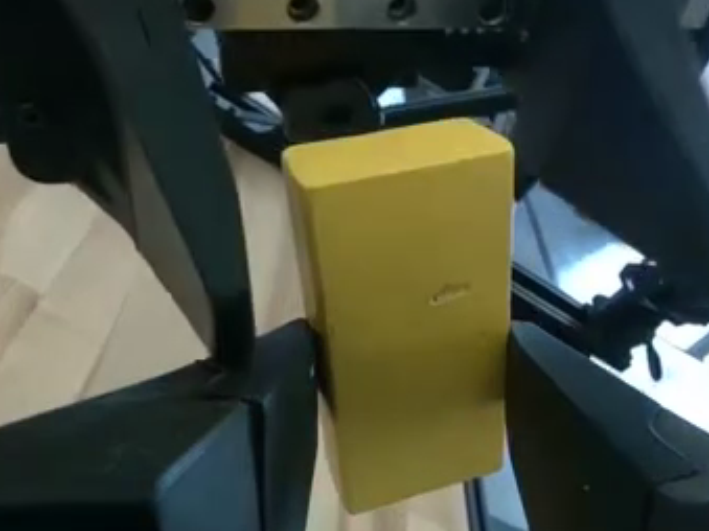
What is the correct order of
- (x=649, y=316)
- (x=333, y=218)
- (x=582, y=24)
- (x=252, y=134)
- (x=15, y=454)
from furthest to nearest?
1. (x=649, y=316)
2. (x=252, y=134)
3. (x=582, y=24)
4. (x=333, y=218)
5. (x=15, y=454)

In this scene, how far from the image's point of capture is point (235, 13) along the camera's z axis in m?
0.13

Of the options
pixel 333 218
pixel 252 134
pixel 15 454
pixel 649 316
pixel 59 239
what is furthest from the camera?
pixel 649 316

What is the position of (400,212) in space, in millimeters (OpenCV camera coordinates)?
(6, -7, 86)

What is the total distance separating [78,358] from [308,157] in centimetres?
33.6

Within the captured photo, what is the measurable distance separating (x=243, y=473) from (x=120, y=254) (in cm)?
42.4

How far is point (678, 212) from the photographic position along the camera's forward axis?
0.326ft

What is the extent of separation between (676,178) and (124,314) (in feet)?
1.25

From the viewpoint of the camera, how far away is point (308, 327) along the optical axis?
0.10 m

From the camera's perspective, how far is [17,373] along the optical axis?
0.35 m

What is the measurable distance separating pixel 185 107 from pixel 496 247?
0.04 metres

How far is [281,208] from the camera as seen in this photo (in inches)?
24.68

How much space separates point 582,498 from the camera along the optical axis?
0.07 m

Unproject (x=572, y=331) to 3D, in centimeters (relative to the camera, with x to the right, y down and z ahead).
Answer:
(24.9, 7.5, 78.4)

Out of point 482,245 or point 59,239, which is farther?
point 59,239

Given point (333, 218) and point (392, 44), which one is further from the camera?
point (392, 44)

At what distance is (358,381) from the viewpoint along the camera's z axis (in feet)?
0.32

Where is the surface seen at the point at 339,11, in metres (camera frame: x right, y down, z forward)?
(-0.003, -0.051, 0.133)

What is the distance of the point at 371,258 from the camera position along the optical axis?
0.09 meters

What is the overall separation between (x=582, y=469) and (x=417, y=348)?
0.095 ft

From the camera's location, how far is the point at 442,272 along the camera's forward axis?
0.09 meters

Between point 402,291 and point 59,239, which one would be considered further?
point 59,239
